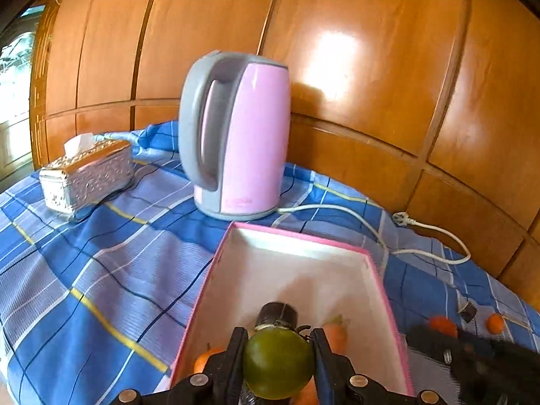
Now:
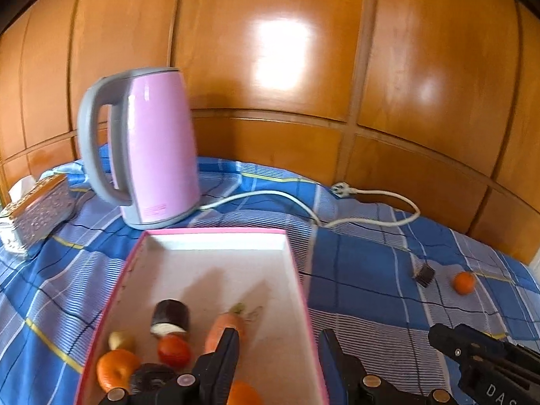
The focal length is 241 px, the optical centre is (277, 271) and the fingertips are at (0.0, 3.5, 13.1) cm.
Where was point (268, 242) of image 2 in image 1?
[352, 259]
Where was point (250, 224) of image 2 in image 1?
[331, 237]
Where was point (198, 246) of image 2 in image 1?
[285, 249]
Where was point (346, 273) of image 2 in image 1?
[409, 300]
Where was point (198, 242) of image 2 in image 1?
[286, 246]
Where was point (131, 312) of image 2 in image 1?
[217, 306]
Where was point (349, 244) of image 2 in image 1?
[412, 273]
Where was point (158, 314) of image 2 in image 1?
[270, 315]
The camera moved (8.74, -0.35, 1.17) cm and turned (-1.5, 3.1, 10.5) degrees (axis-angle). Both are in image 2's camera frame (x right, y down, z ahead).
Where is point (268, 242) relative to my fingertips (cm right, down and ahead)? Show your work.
In image 1: (352, 259)
Lens distortion: small
Without the rotation = (352, 259) rotated by (1.5, -3.1, -10.5) degrees = (334, 241)
Parallax in x = 334 - 268 = 66 px
Pixels from centre = 334 - 277 = 57 px
Depth = (focal length · move right - pixels from centre · move ahead) / parallax = (241 · 8.74 - 57 · 1.17) / 66 = (2106.34 - 66.69) / 66 = 2039.65 / 66 = 30.9 cm
Right of the camera = (x - centre x) · depth / focal length = (268 - 277) · 30.9 / 241 = -1.2 cm
Down from the camera = (y - centre y) · depth / focal length = (242 - 271) · 30.9 / 241 = -3.7 cm
From the fingertips = (right, down, depth) - fingertips = (-1.2, -3.7, 30.9) - (0.0, 3.5, 13.1) = (-1.2, -7.2, 17.8) cm
Is that point where the fingertips would close? no
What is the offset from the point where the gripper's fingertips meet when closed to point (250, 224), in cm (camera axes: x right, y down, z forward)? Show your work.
In image 1: (331, 237)
Lens distortion: small
Without the rotation = (331, 237) rotated by (1.5, -3.1, -10.5) degrees = (310, 223)
Parallax in x = 310 - 250 = 60 px
Pixels from centre = 310 - 277 = 33 px
Depth = (focal length · move right - pixels from centre · move ahead) / parallax = (241 · 8.74 - 33 · 1.17) / 60 = (2106.34 - 38.61) / 60 = 2067.73 / 60 = 34.5 cm
Right of the camera ≈ -4.0 cm
Down from the camera ≈ -6.9 cm
From the fingertips = (right, down, depth) - fingertips = (-4.0, -6.9, 34.5) - (0.0, 3.5, 13.1) = (-4.0, -10.4, 21.4) cm
Is that point where the fingertips would close? no
